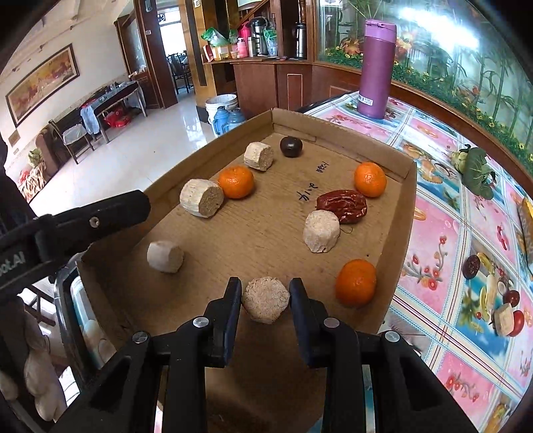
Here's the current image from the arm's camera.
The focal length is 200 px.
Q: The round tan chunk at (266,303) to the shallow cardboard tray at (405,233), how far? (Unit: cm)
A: 11.4
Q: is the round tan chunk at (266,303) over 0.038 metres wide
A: No.
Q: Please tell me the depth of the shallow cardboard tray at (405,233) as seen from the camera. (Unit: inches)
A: 5.0
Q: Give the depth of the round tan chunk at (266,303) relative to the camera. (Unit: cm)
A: 10.7
